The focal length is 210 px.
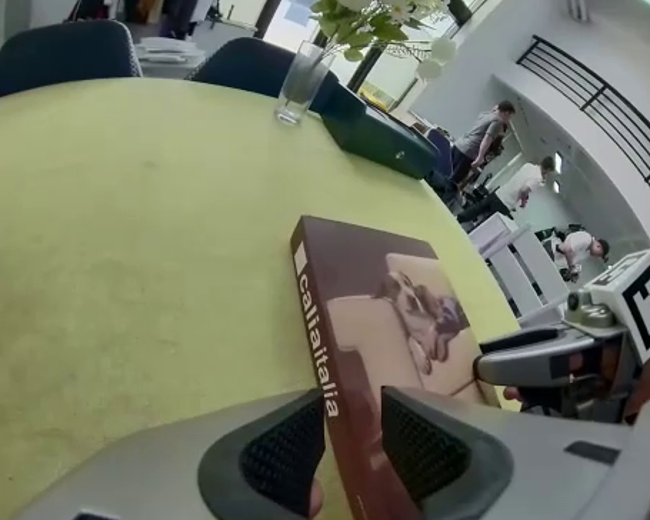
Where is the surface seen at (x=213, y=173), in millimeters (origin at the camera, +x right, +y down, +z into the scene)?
(-110, -86, 199)

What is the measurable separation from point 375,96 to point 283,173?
3930mm

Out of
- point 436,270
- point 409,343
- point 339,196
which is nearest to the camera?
point 409,343

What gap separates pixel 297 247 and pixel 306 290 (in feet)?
0.125

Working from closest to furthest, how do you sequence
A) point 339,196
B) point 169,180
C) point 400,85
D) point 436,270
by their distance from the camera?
point 169,180, point 436,270, point 339,196, point 400,85

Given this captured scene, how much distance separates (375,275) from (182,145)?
0.242 metres

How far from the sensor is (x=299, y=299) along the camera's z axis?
6.29 inches

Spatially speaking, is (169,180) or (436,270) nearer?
(169,180)

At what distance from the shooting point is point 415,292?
0.175 meters

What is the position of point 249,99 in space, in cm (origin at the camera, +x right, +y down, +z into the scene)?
(-14.1, -29.2, 34.4)

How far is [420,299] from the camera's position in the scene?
173mm

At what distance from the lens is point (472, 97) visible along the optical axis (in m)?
3.048

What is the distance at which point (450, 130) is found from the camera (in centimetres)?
367.1

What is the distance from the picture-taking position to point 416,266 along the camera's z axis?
196 millimetres

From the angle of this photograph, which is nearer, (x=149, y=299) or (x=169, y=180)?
(x=149, y=299)

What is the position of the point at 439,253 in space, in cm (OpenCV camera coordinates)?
(17.9, -1.3, 31.3)

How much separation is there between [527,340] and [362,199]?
25.9 cm

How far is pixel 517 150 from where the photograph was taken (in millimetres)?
4330

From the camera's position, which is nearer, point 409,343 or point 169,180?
point 409,343

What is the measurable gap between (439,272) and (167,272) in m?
0.237

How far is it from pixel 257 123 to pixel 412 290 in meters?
0.317

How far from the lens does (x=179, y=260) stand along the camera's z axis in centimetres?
13.7

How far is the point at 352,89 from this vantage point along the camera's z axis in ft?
9.437
